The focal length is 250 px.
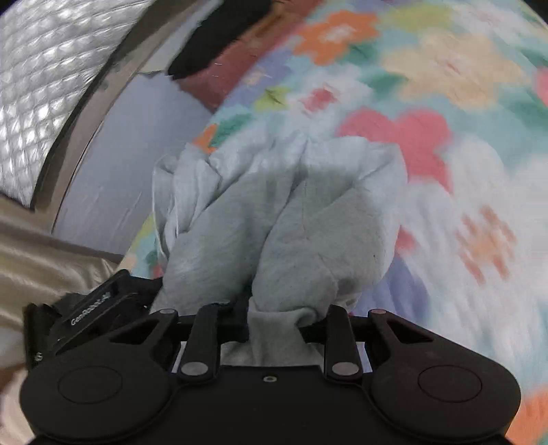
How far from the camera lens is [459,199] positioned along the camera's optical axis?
15.1cm

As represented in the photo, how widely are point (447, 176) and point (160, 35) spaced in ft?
2.65

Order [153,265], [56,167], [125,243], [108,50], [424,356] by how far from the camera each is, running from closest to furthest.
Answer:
1. [424,356]
2. [153,265]
3. [108,50]
4. [56,167]
5. [125,243]

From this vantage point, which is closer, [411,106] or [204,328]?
[204,328]

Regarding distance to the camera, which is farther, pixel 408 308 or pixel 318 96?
pixel 318 96

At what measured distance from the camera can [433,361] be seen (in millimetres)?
54

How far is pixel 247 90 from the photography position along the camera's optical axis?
387mm

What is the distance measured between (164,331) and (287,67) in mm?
410

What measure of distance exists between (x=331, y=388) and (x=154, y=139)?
33.87 inches

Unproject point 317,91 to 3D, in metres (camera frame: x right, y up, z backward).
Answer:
(0.062, 0.191, -0.284)

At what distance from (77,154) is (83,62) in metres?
0.29

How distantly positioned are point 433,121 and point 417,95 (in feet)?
0.13

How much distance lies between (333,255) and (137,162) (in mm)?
830

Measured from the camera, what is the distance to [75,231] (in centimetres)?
75.2

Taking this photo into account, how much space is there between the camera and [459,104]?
161 millimetres

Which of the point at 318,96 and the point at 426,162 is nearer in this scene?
the point at 426,162

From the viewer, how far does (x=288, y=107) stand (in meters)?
0.31

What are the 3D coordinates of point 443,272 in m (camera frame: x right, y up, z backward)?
(0.121, -0.022, -0.148)

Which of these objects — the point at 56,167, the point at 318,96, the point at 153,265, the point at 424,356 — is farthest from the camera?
the point at 56,167

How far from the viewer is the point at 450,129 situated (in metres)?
0.16

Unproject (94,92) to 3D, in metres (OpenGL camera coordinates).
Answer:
(-0.511, 0.437, -0.527)

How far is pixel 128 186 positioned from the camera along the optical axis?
2.541ft

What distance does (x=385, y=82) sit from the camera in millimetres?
220
